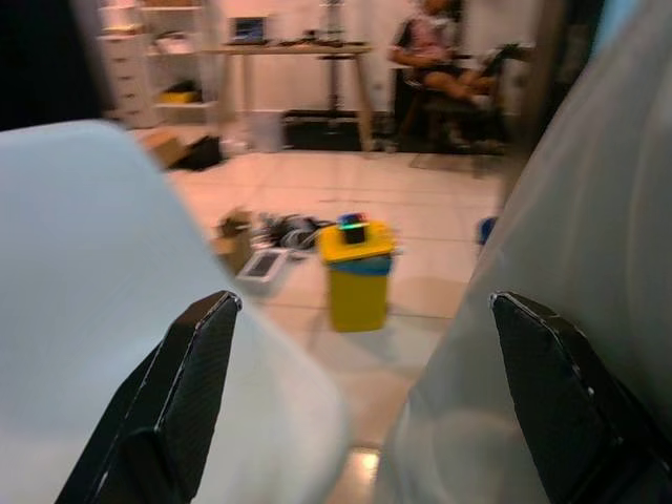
Operator: I want the depth gap: how far behind the point at 642,166 is the point at 208,261 (m)?
Robot: 0.621
Operator: What's the distance to the point at 66,30 from the camera position (m)?
Robot: 0.795
Operator: Find the depth of the point at 595,395. Give it in m.
Robot: 0.071
Operator: Estimate the real-world distance between the point at 66,30 and the point at 628,35. Give it in m.
Robot: 0.976
Operator: how far the point at 554,419 from the point at 642,166
Give it in m.
Robot: 0.051
Operator: Give the depth of the point at 134,376 relative to the camera. Give it in m.
Robot: 0.075
Operator: Could you estimate how far the point at 628,35 is from the camera (m)?
Robot: 0.091
